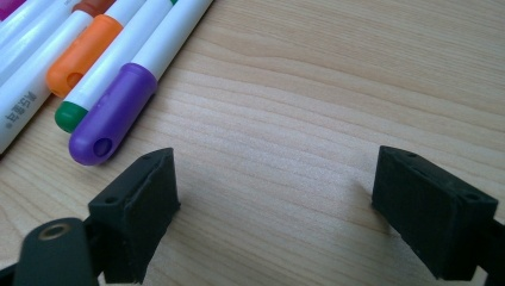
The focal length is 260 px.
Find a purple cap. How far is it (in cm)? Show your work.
Pixel: (100, 131)
Edges: (79, 161), (147, 70)
Apparent size = sqrt((147 - 79)**2 + (161 - 70)**2) = 114 px
True size ~ 4.6 cm
Depth = focal length * true size / apparent size = 260 * 4.6 / 114 = 10.5 cm
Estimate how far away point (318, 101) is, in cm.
12.7
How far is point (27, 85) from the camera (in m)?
0.112
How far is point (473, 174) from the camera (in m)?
0.108
